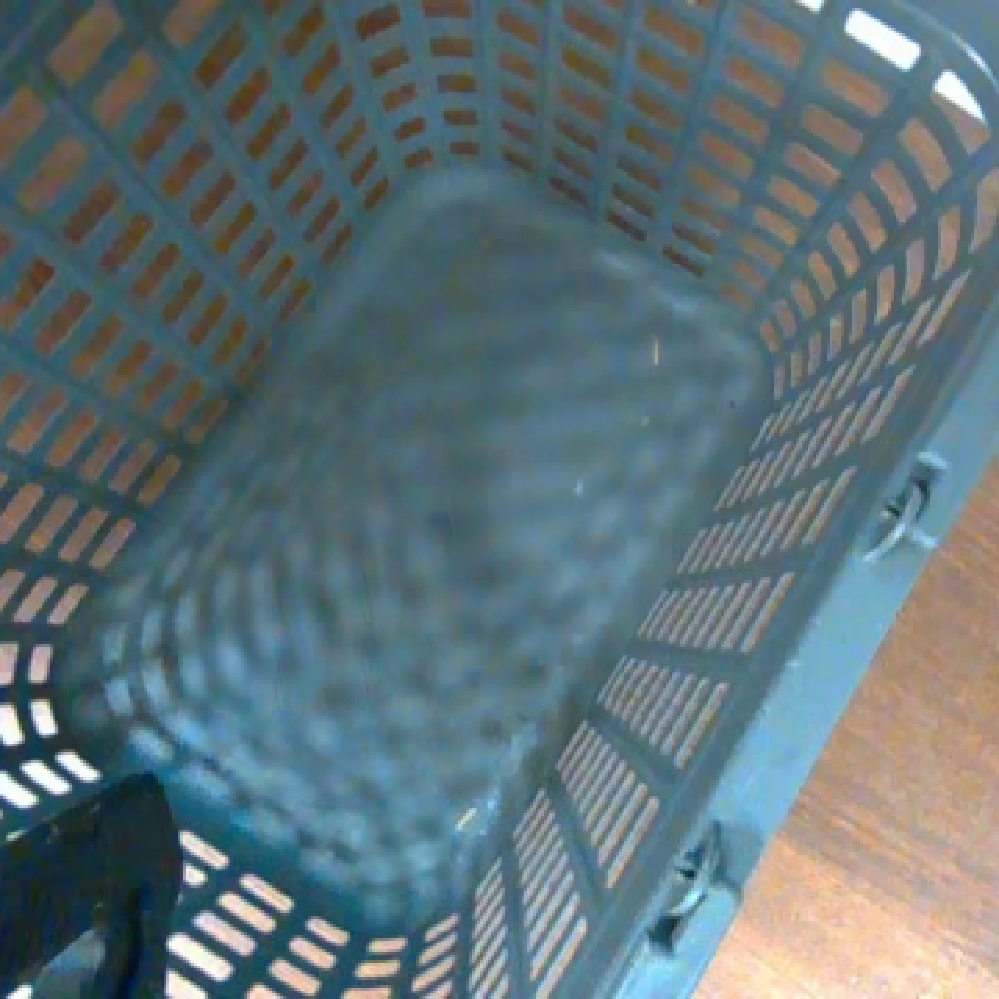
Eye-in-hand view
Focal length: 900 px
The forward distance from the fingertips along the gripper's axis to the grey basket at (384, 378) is 38.8 cm.
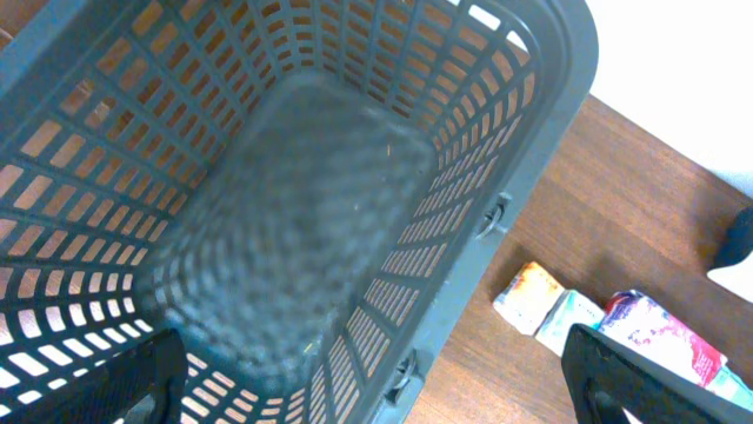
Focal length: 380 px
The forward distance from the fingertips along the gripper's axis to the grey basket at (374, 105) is 42.2 cm.
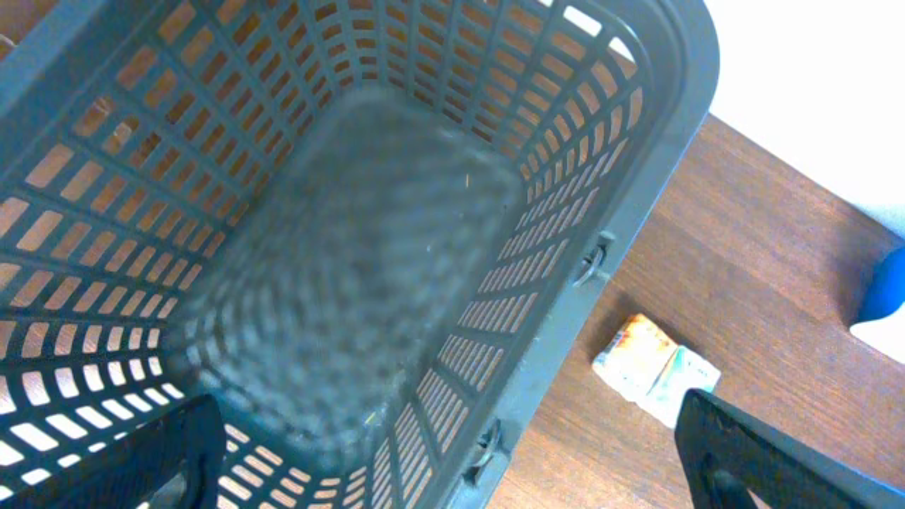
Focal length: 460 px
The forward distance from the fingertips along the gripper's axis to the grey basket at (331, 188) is 39.1 cm.
